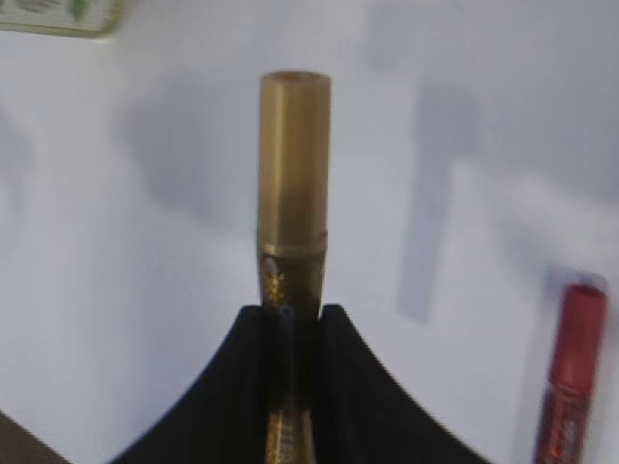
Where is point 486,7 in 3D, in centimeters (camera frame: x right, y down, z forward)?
(6.0, -7.6, 19.0)

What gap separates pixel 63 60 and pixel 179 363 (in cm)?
19.8

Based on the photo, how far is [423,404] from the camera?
23.7cm

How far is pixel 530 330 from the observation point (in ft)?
0.674

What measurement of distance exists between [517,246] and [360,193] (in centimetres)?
6.5

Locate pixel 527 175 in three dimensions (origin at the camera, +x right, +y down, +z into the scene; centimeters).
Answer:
(7.4, -1.9, 19.5)

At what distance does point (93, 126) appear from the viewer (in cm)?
33.7

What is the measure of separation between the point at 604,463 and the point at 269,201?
0.167 m

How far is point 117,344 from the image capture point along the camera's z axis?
1.211ft

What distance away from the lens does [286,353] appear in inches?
4.34

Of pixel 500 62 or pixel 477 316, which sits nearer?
pixel 500 62

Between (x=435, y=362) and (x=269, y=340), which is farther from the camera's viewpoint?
(x=435, y=362)

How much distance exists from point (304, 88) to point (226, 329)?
0.229 meters

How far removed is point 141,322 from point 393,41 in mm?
231

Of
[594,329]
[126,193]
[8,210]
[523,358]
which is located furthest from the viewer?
[8,210]

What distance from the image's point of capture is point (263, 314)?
111mm

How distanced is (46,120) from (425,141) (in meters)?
0.270

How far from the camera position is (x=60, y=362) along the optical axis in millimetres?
420

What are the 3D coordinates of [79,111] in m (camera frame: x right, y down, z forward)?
(-0.142, -0.074, 0.342)

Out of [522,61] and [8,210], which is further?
[8,210]

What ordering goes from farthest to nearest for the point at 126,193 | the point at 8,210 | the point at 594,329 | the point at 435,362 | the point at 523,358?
the point at 8,210, the point at 126,193, the point at 435,362, the point at 523,358, the point at 594,329

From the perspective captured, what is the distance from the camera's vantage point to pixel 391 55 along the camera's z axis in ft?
0.702

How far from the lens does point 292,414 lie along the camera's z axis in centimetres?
11.7
